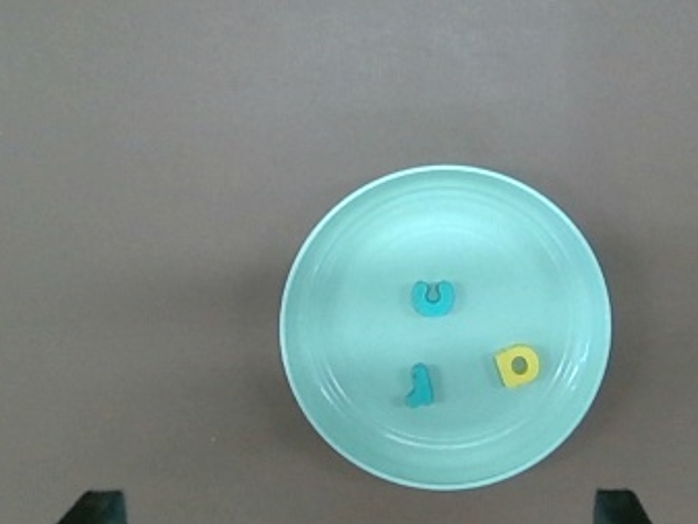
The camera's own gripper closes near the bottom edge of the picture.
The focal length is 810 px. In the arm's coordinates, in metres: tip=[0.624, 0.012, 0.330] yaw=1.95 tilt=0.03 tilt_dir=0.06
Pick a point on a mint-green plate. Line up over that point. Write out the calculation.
Mint-green plate: at (462, 226)
Where the gripper would land: (401, 244)
Gap right in the image ≈ 0.038 m
Gap up in the image ≈ 0.011 m
Image right, in the arm's axes = (cos(yaw), sin(yaw)) = (cos(1.95), sin(1.95)) = (-0.370, 0.929)
Image up, in the arm's axes = (-sin(yaw), cos(yaw)) = (-0.929, -0.370)
Move = gap right × image right + gap up × image up = 0.038 × (-0.370, 0.929) + 0.011 × (-0.929, -0.370) = (-0.024, 0.031) m
Target = tip + move = (0.624, 0.012) + (-0.024, 0.031) = (0.600, 0.043) m
Length of the move = √((-0.024)² + 0.031²) = 0.039 m
Already lined up (within 0.02 m)? 0.039 ≥ 0.02, so no
